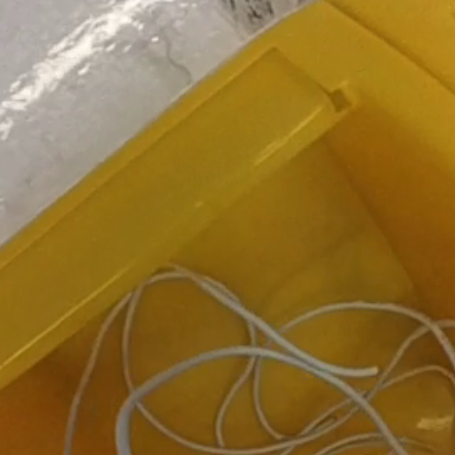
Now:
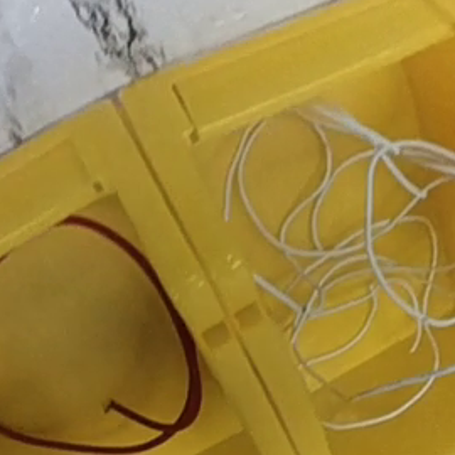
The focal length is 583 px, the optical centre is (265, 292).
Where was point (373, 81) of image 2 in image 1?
[291, 199]
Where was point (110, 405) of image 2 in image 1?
out of view
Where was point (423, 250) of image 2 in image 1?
[442, 401]
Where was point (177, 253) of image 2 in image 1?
out of view
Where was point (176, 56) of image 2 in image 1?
out of view
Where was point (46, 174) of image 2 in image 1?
out of view
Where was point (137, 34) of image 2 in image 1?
out of view
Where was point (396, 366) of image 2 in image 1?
out of view
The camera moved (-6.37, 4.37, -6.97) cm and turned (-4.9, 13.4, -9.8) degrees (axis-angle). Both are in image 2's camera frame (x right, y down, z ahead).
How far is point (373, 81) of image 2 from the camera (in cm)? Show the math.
Match in image 1: (291, 199)
Lens distortion: too large to triangulate
Depth ≈ 21.3 cm
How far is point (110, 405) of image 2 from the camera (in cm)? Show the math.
Match in image 1: out of view, so can't triangulate
Depth ≈ 24.1 cm
